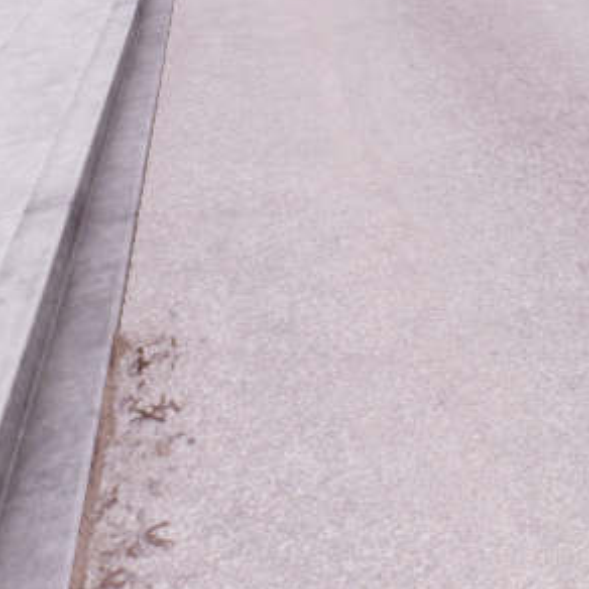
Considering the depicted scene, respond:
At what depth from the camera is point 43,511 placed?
10.6ft

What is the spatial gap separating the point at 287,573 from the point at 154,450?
37.0 inches

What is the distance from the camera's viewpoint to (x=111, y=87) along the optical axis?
643 cm

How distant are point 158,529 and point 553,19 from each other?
20.0ft

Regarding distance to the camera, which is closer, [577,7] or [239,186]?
[239,186]

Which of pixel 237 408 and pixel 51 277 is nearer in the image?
pixel 237 408

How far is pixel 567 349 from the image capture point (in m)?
3.30

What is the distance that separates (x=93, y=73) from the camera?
665 cm

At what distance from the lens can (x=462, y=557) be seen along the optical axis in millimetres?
2730

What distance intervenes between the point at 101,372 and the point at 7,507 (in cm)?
77

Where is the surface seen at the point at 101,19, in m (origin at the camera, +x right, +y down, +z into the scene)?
(-2.51, -3.63, 8.17)

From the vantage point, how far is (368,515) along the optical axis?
2941mm

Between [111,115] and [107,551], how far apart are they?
4.35 metres

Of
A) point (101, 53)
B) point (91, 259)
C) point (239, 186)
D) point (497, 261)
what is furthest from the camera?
point (101, 53)

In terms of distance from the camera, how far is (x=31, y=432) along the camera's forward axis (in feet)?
11.7

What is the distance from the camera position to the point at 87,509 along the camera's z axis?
3241 millimetres

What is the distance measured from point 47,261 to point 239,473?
1978mm

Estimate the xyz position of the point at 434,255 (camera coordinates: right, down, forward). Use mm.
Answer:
(891, -269, 4017)

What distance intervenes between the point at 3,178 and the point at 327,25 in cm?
410

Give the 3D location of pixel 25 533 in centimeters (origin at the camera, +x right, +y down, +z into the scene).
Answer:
(-115, 99, 317)

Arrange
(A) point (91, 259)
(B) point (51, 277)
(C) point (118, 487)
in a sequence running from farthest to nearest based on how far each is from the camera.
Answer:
(A) point (91, 259)
(B) point (51, 277)
(C) point (118, 487)

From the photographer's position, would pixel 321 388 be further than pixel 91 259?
No

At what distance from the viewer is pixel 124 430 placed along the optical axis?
11.7 ft
